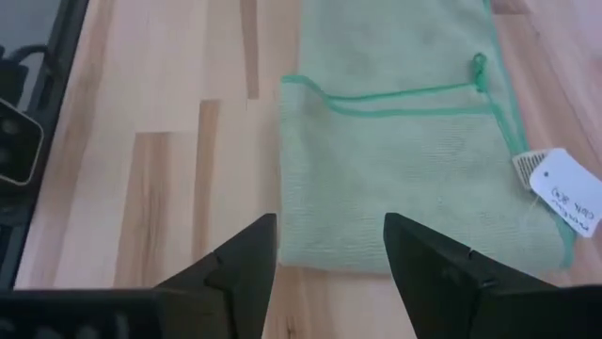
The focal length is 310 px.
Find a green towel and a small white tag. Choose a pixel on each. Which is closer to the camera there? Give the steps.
Green towel: at (402, 133), depth ~ 22.7 cm
Small white tag: at (567, 186), depth ~ 18.7 cm
Comparison: 18.7 < 22.7
Closer: small white tag
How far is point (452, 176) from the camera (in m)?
0.216
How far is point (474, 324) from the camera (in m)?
0.060
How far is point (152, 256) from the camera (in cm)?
18.2
